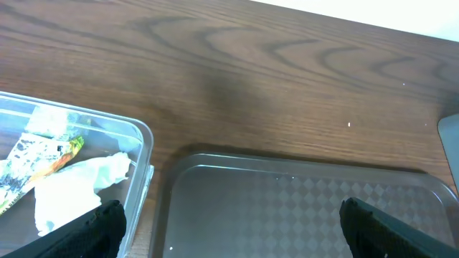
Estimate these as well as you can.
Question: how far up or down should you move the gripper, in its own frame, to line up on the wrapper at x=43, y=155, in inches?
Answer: It's 1.8 inches down.

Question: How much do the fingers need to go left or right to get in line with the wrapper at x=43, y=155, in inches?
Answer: Maybe 7.0 inches to the left.

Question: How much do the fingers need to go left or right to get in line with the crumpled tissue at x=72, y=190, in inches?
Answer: Maybe 6.2 inches to the left.

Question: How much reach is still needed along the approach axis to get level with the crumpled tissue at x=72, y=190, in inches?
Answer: I'd say 4.2 inches.

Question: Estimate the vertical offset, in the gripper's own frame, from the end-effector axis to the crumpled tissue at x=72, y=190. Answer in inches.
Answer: Go 3.3 inches down.

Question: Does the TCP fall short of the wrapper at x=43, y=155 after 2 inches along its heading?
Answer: yes

